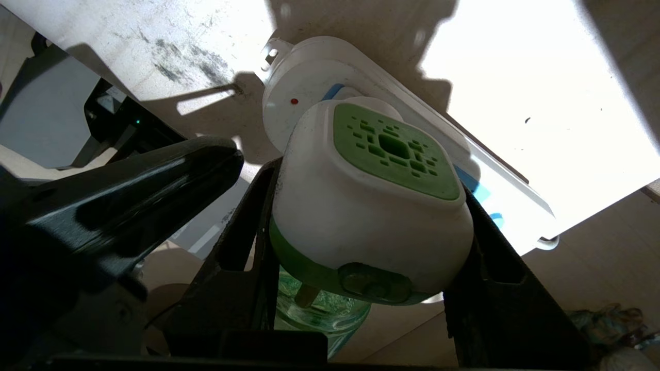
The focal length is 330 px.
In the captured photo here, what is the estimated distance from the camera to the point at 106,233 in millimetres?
117

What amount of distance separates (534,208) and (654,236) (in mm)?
1398

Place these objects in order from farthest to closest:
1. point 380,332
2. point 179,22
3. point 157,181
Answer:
point 380,332, point 179,22, point 157,181

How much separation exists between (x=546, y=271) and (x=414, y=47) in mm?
1432

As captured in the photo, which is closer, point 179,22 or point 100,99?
point 179,22

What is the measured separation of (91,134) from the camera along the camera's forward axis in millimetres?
743

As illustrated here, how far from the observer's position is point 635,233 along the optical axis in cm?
116.5

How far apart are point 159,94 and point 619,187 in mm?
295

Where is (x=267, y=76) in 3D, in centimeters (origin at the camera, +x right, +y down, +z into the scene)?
(-3.4, -5.9, 18.4)

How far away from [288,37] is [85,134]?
76.7 centimetres

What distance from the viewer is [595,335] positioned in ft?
4.559

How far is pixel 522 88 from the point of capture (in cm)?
18.6

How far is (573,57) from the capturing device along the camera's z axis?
17.7 centimetres

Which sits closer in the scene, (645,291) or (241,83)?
(241,83)

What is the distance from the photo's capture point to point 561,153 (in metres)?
0.204

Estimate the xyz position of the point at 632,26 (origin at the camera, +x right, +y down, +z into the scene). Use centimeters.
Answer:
(15.7, -8.1, 17.1)

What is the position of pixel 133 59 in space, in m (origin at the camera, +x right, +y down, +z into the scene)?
(-0.109, -0.069, 0.185)

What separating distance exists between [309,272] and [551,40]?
0.180 meters

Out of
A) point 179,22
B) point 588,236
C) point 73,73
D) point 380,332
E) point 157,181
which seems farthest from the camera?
point 380,332

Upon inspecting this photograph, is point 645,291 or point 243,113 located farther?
point 645,291

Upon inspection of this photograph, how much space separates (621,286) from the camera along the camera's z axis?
1304 millimetres

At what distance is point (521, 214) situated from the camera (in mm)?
223

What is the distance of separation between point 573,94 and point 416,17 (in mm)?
102
